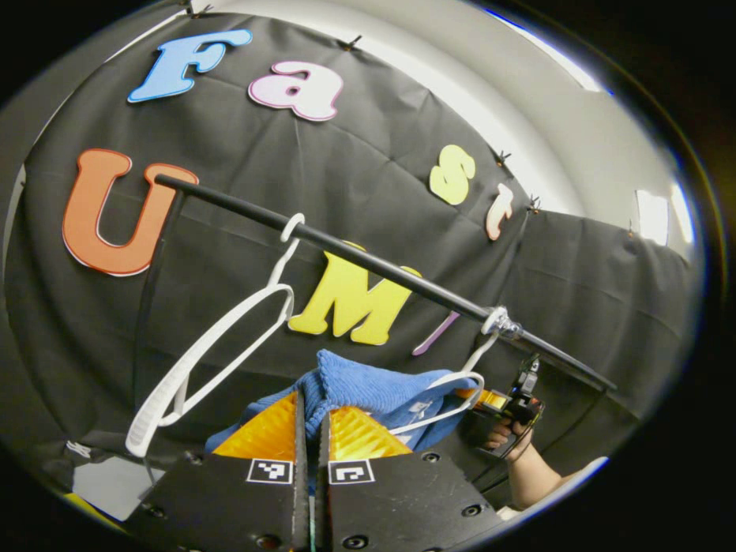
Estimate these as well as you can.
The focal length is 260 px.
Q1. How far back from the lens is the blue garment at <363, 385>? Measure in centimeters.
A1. It's roughly 14.2 cm from the lens.

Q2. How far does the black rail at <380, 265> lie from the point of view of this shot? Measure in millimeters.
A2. I'd say 230 mm.

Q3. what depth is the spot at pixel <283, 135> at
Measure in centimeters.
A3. About 44.5 cm from the camera.

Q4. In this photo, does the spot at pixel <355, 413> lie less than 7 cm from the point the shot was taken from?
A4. No.

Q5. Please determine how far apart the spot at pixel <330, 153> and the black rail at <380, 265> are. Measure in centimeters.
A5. It's about 42.9 cm.

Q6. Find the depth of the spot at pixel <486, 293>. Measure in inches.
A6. Depth: 35.3 in.

